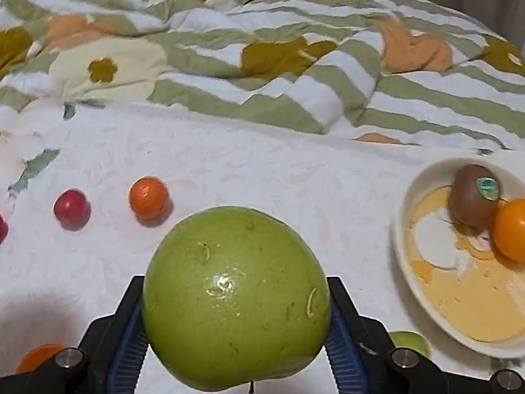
> Check whether the large round green apple measures more than 1 inch from side to side. Format: JSON
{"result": true}
> Roughly how far is the large round green apple at column 234, row 294 from the green striped flowered quilt at column 241, row 35 in the actual scene? Measure in inches. No need to be exact. Format: JSON
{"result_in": 31}
> Tell me the distance from the viewpoint to the green striped flowered quilt. Measure in inches. No need to be exact. Format: JSON
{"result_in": 31}
